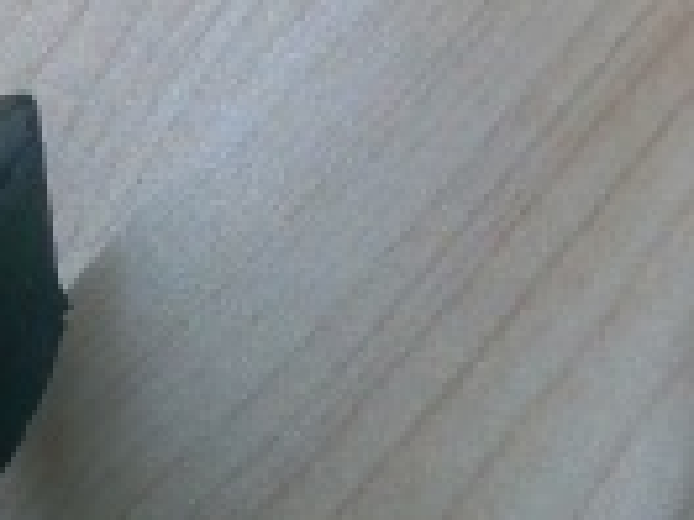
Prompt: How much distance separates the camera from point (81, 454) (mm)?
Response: Roughly 100 mm from the viewpoint.

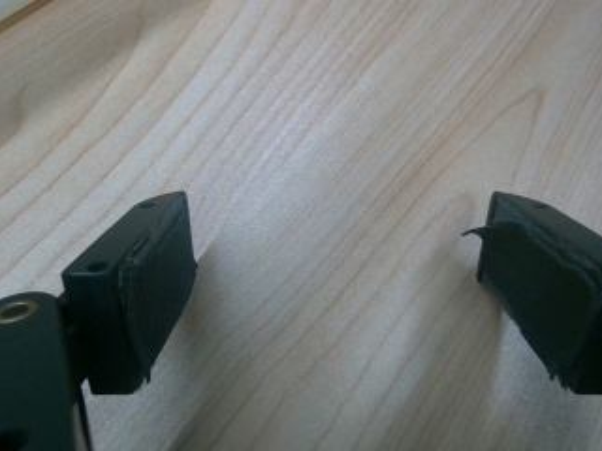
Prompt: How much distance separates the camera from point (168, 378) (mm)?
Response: Roughly 93 mm from the viewpoint.

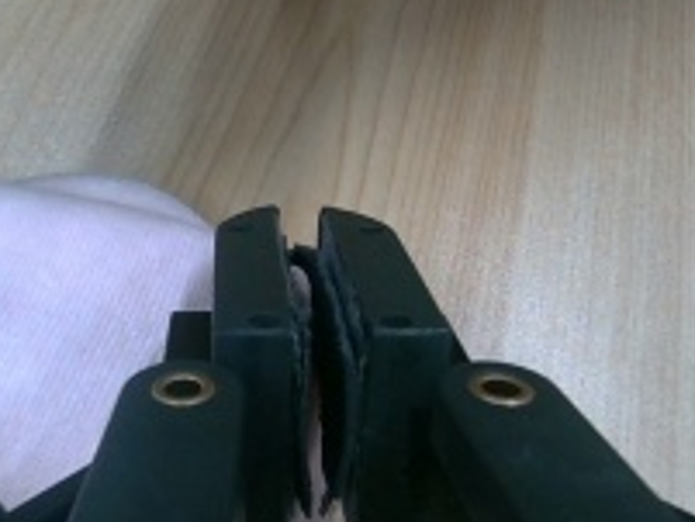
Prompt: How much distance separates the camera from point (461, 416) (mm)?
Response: Roughly 62 mm from the viewpoint.

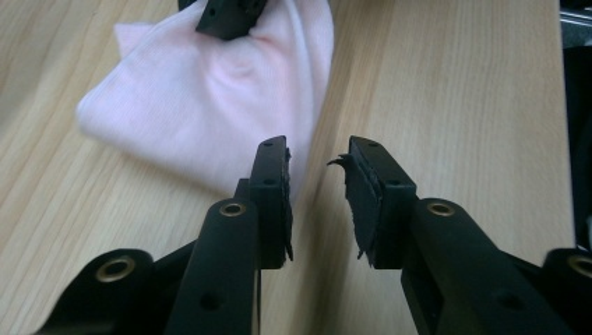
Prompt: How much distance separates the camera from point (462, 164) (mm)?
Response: Roughly 124 mm from the viewpoint.

